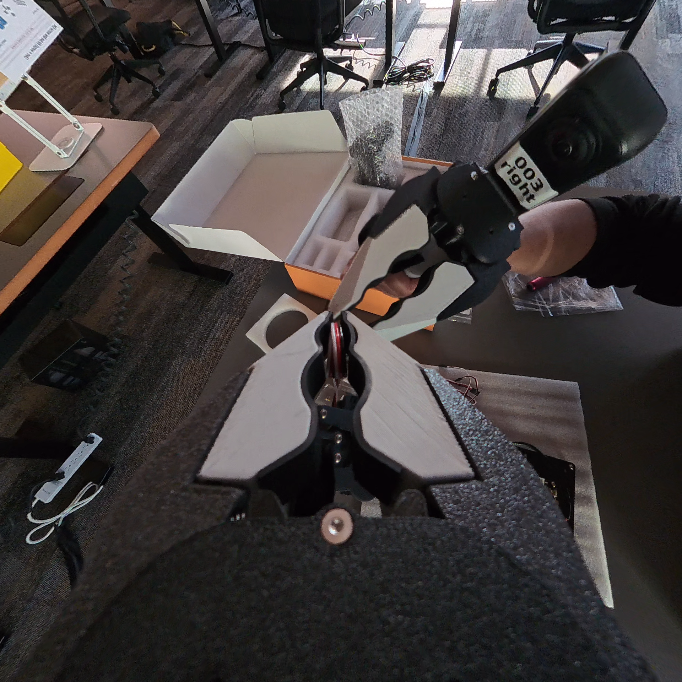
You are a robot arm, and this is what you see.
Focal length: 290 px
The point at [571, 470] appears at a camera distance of 40.0 cm.
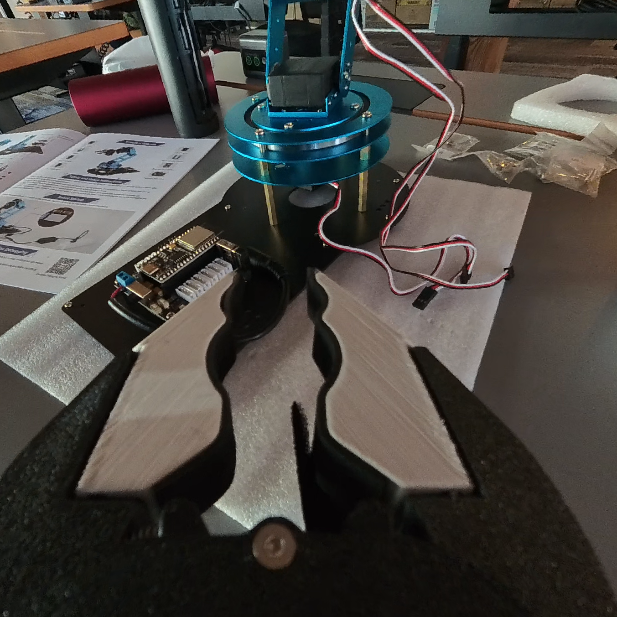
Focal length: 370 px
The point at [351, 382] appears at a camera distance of 8.5 cm.
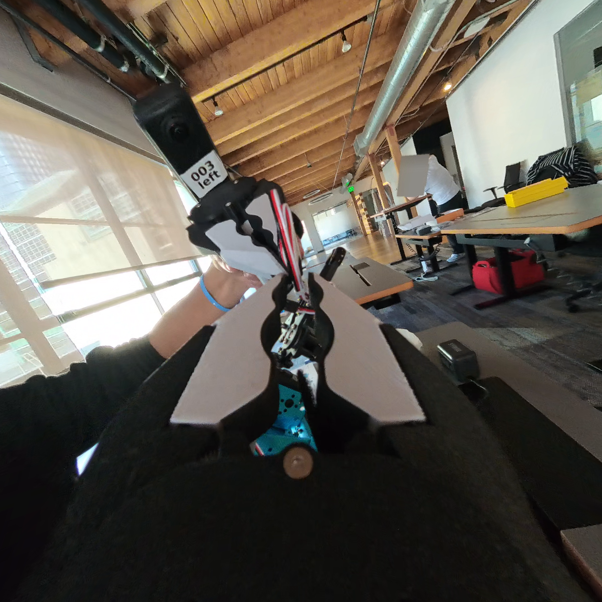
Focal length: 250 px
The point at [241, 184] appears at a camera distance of 23.8 cm.
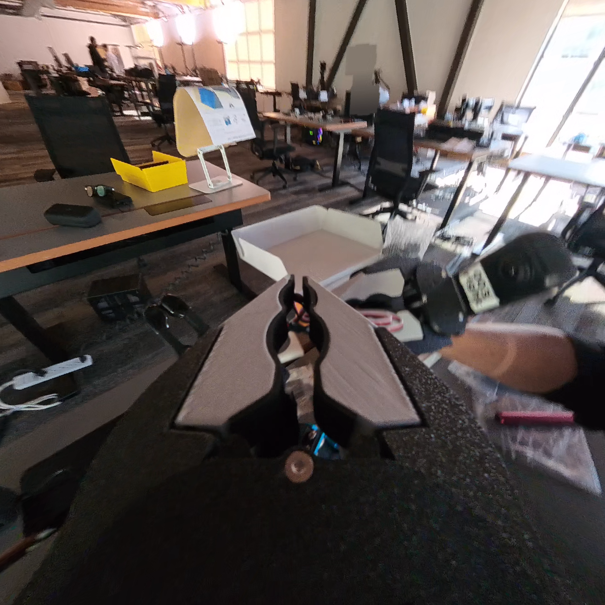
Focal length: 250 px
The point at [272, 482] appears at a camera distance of 4.9 cm.
